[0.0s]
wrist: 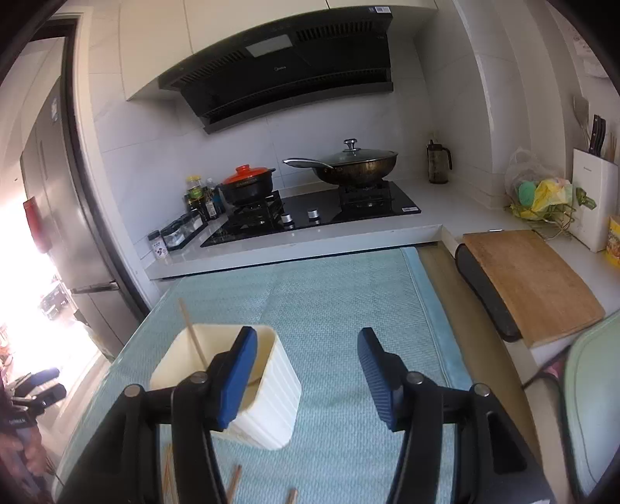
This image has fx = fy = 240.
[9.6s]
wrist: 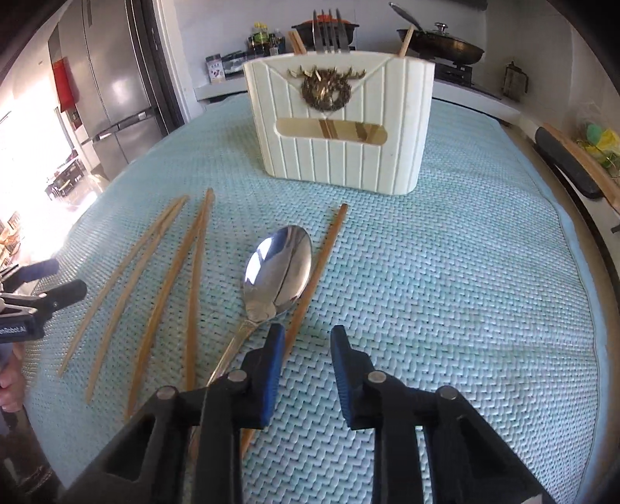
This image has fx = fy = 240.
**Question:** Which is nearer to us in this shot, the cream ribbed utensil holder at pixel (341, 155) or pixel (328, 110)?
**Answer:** Pixel (328, 110)

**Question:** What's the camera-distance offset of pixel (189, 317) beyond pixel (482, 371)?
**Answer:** Around 0.041 m

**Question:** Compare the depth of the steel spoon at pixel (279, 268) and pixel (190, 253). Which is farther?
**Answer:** Pixel (190, 253)

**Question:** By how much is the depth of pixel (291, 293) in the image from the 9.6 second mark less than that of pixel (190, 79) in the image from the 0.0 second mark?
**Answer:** 0.497 m

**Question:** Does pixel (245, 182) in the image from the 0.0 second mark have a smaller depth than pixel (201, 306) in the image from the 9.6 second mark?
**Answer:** No

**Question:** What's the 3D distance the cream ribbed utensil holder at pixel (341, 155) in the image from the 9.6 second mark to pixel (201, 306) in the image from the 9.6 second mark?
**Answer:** Around 0.161 m

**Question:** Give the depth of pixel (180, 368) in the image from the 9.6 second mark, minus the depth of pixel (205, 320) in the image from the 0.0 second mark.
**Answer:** -0.403 m

